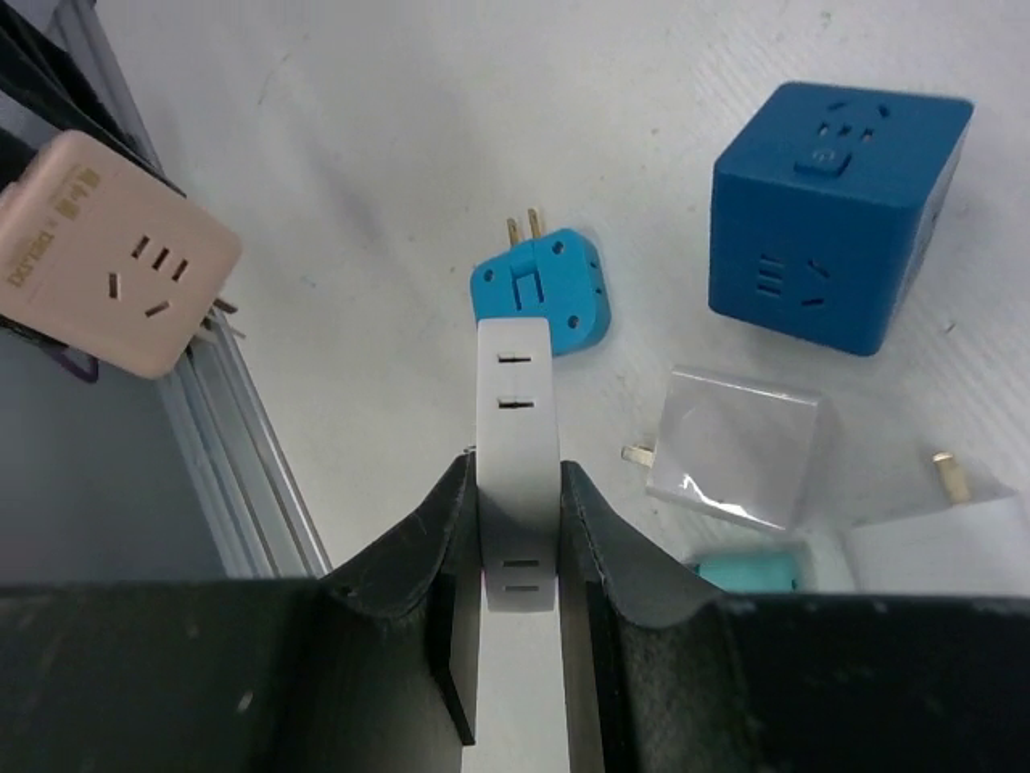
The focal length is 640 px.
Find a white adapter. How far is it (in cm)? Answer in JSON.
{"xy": [116, 266], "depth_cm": 18.8}
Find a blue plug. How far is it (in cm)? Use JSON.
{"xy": [549, 277], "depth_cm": 29.2}
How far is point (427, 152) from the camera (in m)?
0.353
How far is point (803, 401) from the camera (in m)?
0.224
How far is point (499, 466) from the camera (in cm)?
12.4
